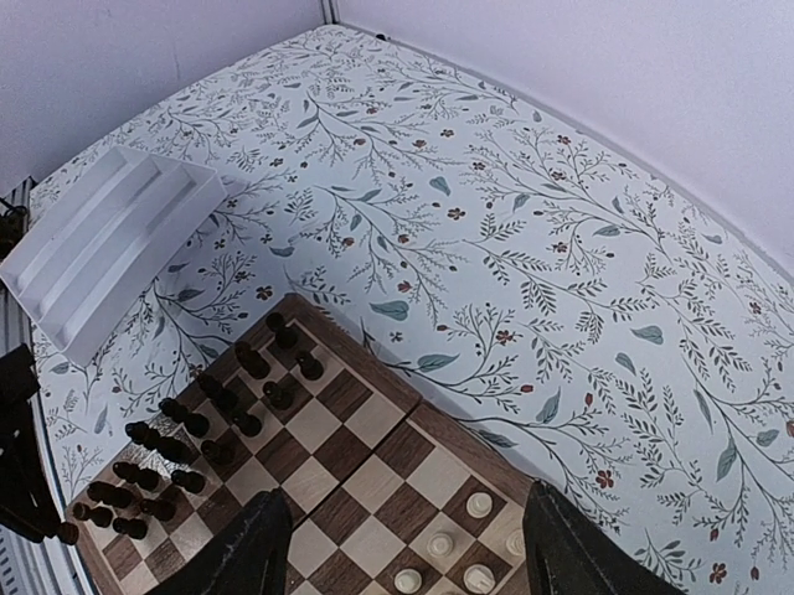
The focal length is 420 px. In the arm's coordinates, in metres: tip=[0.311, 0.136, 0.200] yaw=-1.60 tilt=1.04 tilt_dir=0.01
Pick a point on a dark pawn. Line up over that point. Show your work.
Dark pawn: pixel (191, 482)
Going straight down, the gripper lands at: (422, 534)
Offset right in the image ≈ -0.156 m
Offset up in the image ≈ 0.025 m
Image right, in the arm's axes = (cos(yaw), sin(yaw)) = (cos(-1.60), sin(-1.60)) = (-0.029, -1.000)
Image up, in the arm's axes = (-sin(yaw), cos(yaw)) = (1.000, -0.029)
Move = offset right × image right + offset up × image up = -0.156 × (-0.029, -1.000) + 0.025 × (1.000, -0.029) = (0.030, 0.155) m
Target = tip + move = (0.311, 0.136) + (0.030, 0.155) = (0.341, 0.291) m
Distance to move = √(0.030² + 0.155²) = 0.158 m
Already lined up (within 0.02 m)? 0.158 ≥ 0.02, so no
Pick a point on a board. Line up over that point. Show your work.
Board: pixel (356, 436)
Going straight down, the gripper lands at: (422, 534)
Offset right in the image ≈ -0.042 m
Offset up in the image ≈ 0.066 m
Image right, in the arm's axes = (cos(yaw), sin(yaw)) = (cos(-1.60), sin(-1.60)) = (-0.029, -1.000)
Image up, in the arm's axes = (-sin(yaw), cos(yaw)) = (1.000, -0.029)
Move = offset right × image right + offset up × image up = -0.042 × (-0.029, -1.000) + 0.066 × (1.000, -0.029) = (0.067, 0.040) m
Target = tip + move = (0.311, 0.136) + (0.067, 0.040) = (0.378, 0.176) m
Distance to move = √(0.067² + 0.040²) = 0.078 m
Already lined up (within 0.02 m)? 0.078 ≥ 0.02, so no
